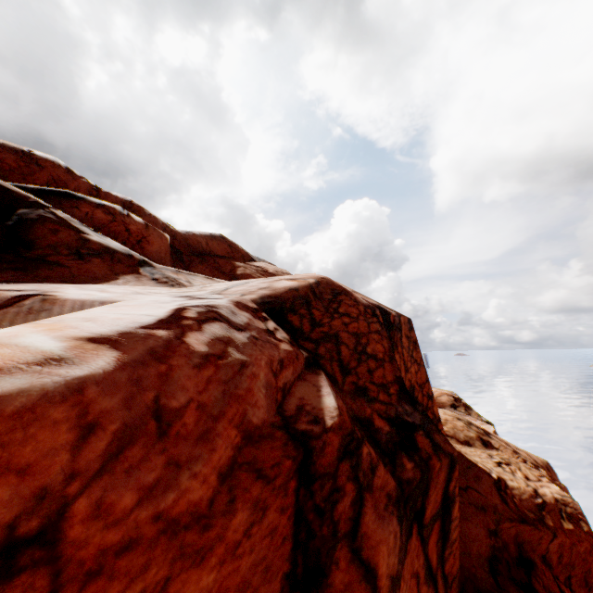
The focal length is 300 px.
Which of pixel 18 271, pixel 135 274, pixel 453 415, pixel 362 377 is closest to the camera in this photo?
pixel 362 377

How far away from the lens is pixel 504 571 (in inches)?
337

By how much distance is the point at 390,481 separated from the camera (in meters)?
4.91

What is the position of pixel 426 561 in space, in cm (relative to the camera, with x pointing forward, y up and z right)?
(566, -507, 249)

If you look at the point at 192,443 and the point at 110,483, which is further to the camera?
the point at 192,443

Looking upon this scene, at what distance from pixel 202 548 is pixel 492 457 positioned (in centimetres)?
1472

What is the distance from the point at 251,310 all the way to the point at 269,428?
2.66 m

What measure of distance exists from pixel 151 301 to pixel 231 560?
4.54m

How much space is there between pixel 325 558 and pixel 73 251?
1035 centimetres

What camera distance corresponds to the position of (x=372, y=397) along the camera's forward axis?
245 inches

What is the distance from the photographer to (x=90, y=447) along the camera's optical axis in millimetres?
2287

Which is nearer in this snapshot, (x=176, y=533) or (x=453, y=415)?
(x=176, y=533)

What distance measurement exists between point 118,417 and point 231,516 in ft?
5.62

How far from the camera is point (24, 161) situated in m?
14.5

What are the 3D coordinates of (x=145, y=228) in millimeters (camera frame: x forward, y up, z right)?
(15461, 3551, -7900)

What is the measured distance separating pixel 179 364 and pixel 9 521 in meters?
1.54

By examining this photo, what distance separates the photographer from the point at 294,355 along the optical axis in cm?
551

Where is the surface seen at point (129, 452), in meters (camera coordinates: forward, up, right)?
(2.52, -1.32, -1.42)

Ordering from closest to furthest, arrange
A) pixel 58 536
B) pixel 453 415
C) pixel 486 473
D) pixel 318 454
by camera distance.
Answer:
pixel 58 536, pixel 318 454, pixel 486 473, pixel 453 415

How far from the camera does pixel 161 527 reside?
2.68 metres

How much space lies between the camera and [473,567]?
828 cm

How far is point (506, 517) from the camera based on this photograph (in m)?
9.57

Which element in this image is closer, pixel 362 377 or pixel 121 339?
pixel 121 339
